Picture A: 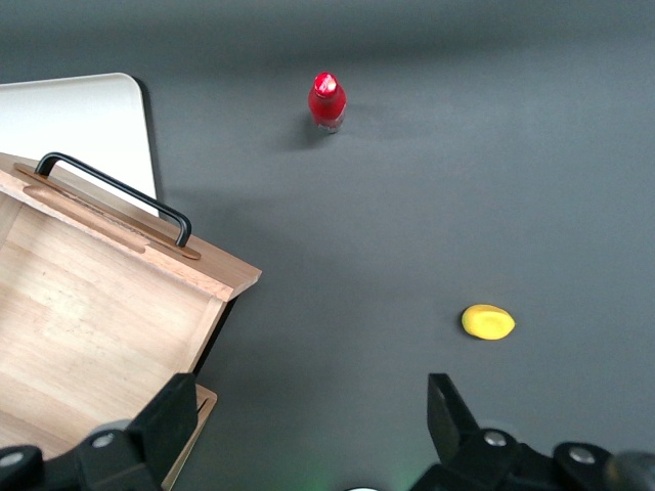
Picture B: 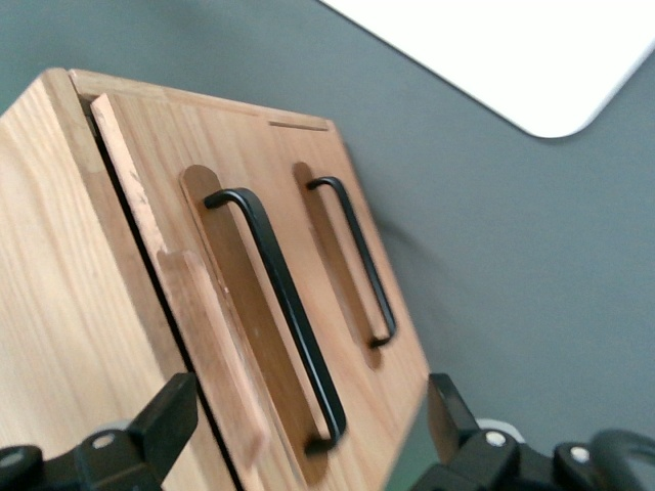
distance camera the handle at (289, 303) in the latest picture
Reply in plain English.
Seen from the camera, the handle at (289, 303) in the latest picture lies at a depth of 22.5 centimetres.

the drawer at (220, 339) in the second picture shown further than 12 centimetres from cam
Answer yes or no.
Yes

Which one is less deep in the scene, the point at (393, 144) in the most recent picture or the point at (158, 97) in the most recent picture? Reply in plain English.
Comparing the point at (393, 144) in the most recent picture with the point at (158, 97) in the most recent picture, the nearer to the camera is the point at (158, 97) in the most recent picture.

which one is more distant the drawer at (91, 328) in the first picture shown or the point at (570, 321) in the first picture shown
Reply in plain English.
Of the drawer at (91, 328) in the first picture shown and the point at (570, 321) in the first picture shown, the more distant from the viewpoint is the point at (570, 321) in the first picture shown.

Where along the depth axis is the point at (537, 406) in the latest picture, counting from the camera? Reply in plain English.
Looking through the camera, the point at (537, 406) in the latest picture is about 44.4 centimetres away.

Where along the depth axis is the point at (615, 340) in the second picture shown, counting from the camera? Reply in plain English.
The point at (615, 340) in the second picture shown appears at a camera distance of 39.6 centimetres.

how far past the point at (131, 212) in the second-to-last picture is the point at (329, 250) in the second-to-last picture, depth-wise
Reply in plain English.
The offset in depth of the point at (329, 250) in the second-to-last picture relative to the point at (131, 212) in the second-to-last picture is 22.9 centimetres.

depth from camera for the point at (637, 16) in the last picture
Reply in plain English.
From the lens, the point at (637, 16) in the last picture is about 33.9 centimetres away.

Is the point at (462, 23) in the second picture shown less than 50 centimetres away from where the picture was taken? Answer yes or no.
Yes

